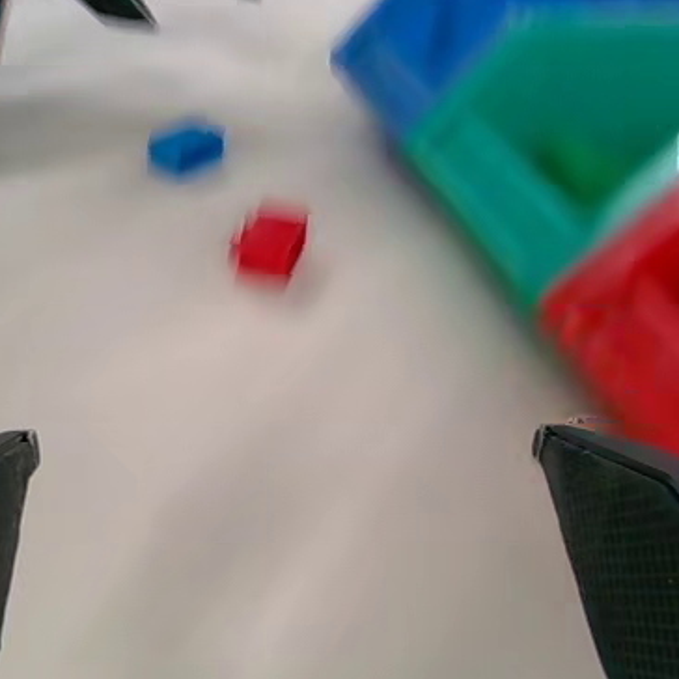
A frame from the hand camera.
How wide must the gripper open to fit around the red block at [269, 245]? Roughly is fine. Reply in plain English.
The span of the red block at [269, 245] from edge to edge is 25 millimetres.

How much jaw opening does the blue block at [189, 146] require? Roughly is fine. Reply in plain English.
The width across the blue block at [189, 146] works out to 23 millimetres.

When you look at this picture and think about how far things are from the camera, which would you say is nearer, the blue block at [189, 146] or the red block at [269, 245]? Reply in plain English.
Between the blue block at [189, 146] and the red block at [269, 245], the one more in the foreground is the red block.

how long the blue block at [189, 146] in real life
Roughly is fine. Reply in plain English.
The estimate for the length of the blue block at [189, 146] is 37 millimetres.

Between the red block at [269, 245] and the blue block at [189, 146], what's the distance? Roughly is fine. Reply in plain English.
distance from the red block at [269, 245] to the blue block at [189, 146] is roughly 92 millimetres

